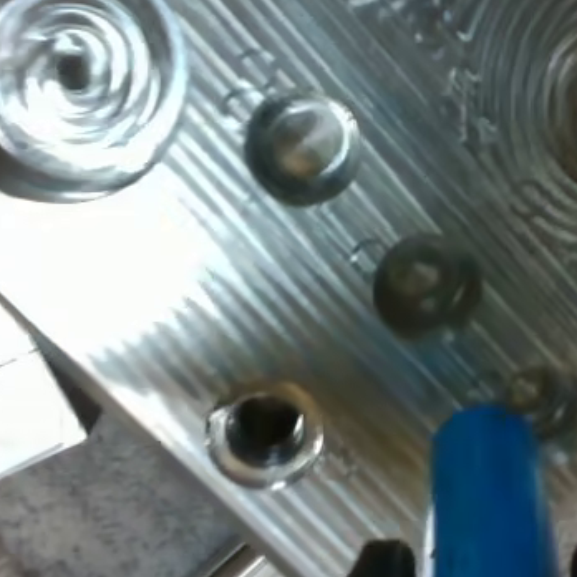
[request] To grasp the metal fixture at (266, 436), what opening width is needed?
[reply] 1.9 cm
